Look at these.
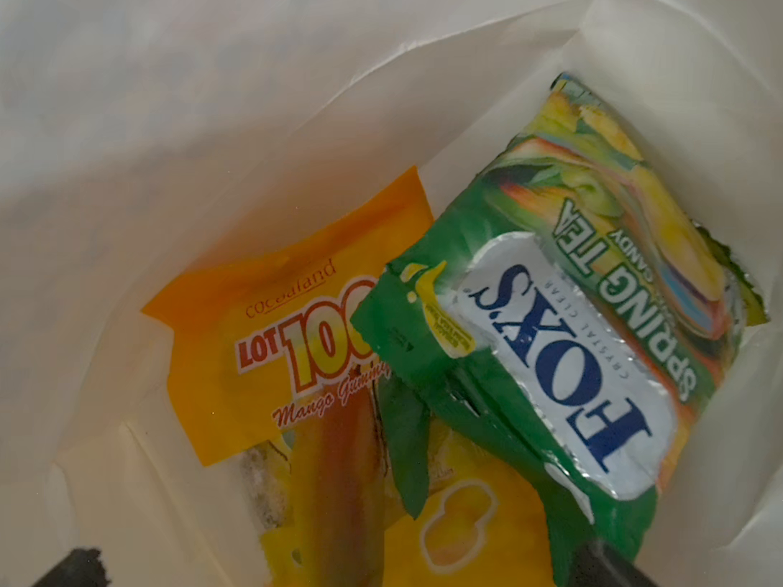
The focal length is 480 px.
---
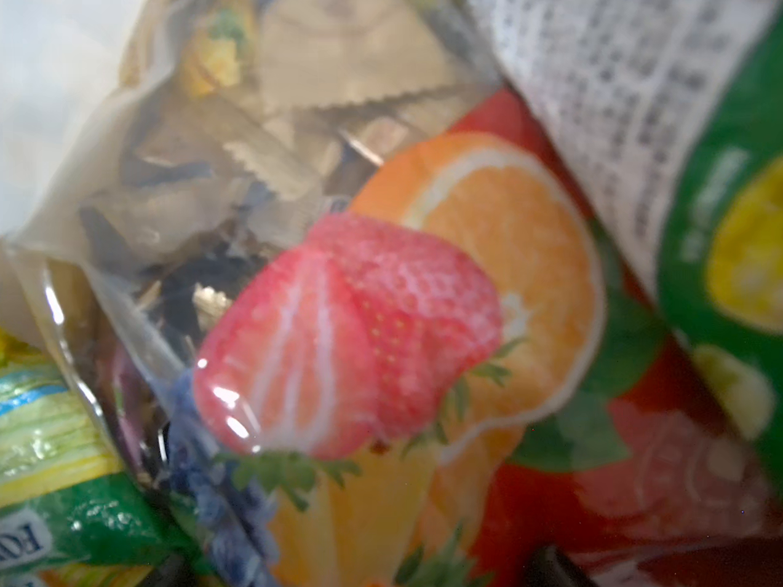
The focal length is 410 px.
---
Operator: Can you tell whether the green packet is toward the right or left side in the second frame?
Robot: Left
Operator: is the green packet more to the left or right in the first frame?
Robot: Right
